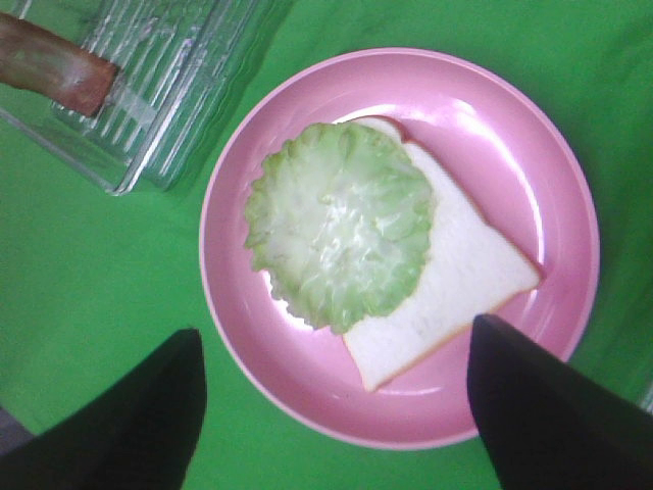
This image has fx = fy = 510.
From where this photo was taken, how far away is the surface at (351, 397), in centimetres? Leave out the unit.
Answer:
28.9
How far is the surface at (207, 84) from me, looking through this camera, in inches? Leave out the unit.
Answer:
13.3
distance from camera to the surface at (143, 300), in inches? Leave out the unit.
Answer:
13.7
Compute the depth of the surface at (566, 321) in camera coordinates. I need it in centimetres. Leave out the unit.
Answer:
24.8
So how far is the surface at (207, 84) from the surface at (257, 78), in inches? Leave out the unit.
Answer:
1.4
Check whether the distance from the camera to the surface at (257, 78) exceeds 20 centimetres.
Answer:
Yes.
